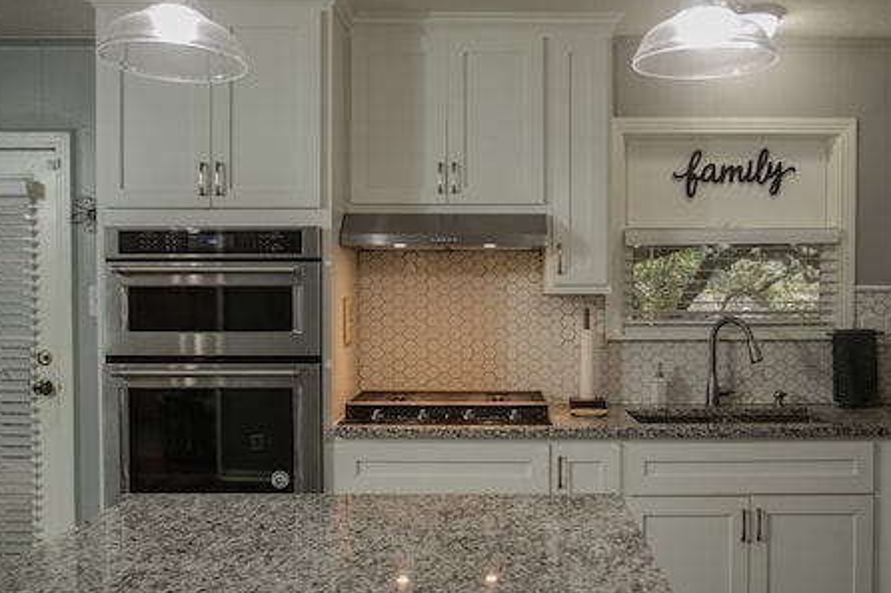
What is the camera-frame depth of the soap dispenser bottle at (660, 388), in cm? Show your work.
Edges: (660, 362), (660, 409)
Actual size parallel to the image plane ≈ 20.3 cm
Size in pixels = 409 - 362 = 47 px
Focal length ≈ 810 px
Depth = focal length × actual size / size in pixels = 810 × 20.3 / 47 = 349.9 cm
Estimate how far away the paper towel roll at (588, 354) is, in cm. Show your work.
Edges: (588, 307), (586, 401)
Actual size parallel to the image plane ≈ 38.9 cm
Size in pixels = √((588 - 586)² + (401 - 307)²) = 94 px
Depth = focal length × actual size / size in pixels = 810 × 38.9 / 94 = 335.2 cm
